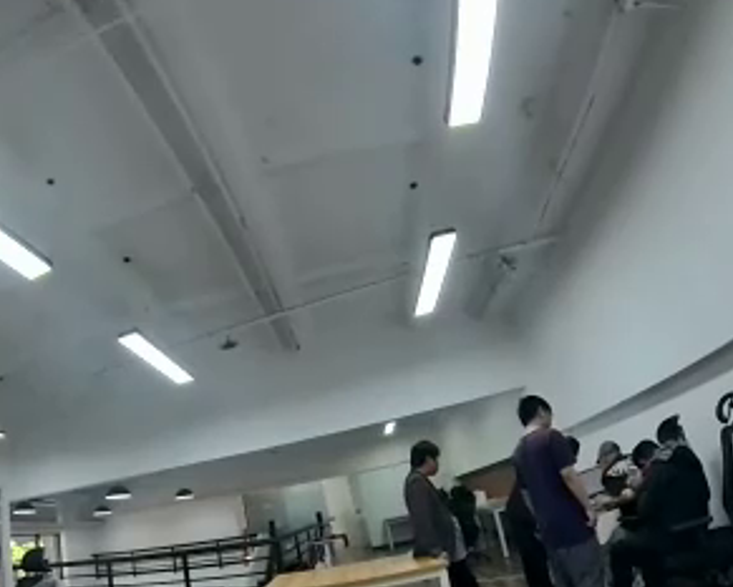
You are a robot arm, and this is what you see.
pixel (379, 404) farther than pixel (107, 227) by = 1.78 m
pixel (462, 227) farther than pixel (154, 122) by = 1.64 m
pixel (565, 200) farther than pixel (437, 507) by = 0.91 m
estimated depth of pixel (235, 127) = 2.20 m
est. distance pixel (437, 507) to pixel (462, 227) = 2.33 m
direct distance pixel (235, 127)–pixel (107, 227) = 1.19 m
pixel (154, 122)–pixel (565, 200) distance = 2.91 m
